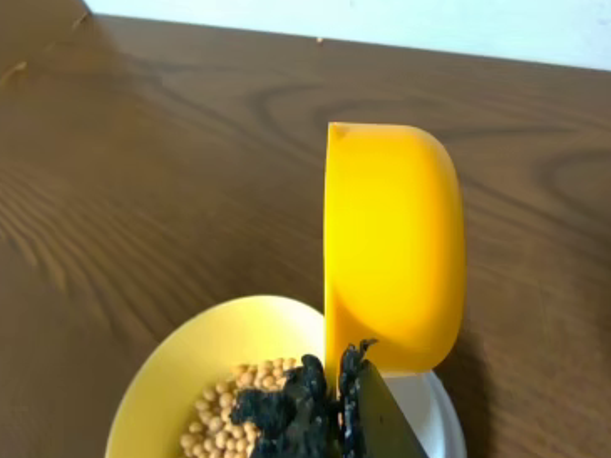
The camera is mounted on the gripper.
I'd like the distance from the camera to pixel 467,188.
368 millimeters
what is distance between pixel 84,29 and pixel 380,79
597 millimeters
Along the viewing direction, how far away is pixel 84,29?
865 millimeters
